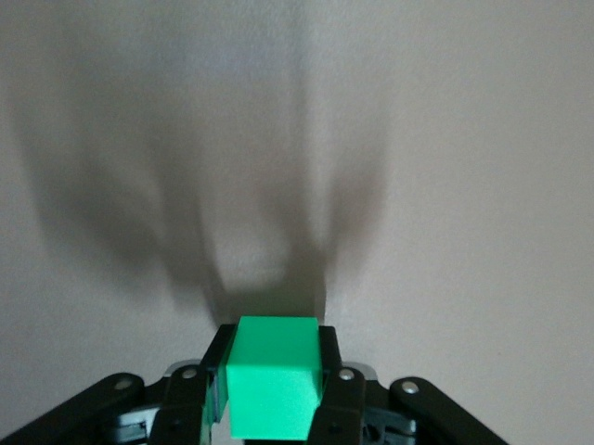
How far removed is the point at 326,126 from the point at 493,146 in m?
0.069

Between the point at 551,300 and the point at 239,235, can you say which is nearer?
the point at 239,235

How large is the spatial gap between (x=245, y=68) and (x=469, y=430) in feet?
0.436

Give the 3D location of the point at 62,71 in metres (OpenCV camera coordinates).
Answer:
(-0.085, -0.055, 0.127)

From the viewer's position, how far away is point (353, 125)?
0.138 metres

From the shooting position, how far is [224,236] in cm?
14.9

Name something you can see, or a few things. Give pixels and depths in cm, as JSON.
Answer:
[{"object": "green cube", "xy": [274, 376], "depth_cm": 12.1}]

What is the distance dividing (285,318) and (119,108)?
104mm

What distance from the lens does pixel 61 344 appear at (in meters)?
0.157

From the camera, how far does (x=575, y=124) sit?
0.476ft

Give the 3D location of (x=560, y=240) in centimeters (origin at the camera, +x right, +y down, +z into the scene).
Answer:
(11.8, 0.6, 16.1)

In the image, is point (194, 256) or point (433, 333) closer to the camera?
point (194, 256)

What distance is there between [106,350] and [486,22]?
206mm

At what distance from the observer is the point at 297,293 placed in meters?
0.162

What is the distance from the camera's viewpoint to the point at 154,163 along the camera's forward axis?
0.139 metres

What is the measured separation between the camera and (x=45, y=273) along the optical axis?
0.148 metres

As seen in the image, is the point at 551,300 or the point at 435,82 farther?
the point at 551,300

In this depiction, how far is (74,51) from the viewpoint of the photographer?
12.5cm
